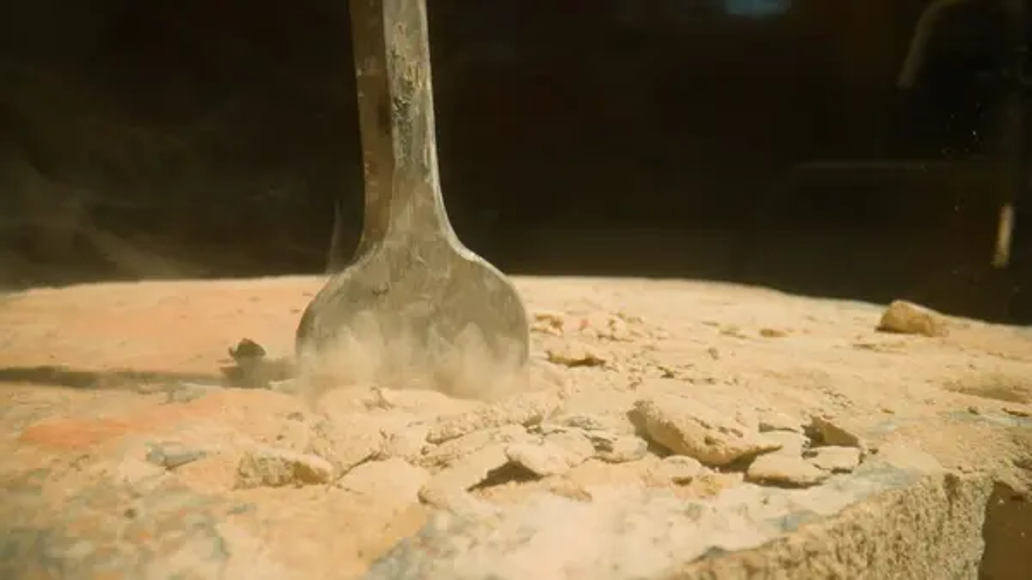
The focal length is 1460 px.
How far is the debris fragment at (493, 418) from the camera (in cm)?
30.1
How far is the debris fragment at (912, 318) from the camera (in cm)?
40.4
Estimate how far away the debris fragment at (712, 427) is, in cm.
28.9
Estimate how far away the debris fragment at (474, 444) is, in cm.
28.9
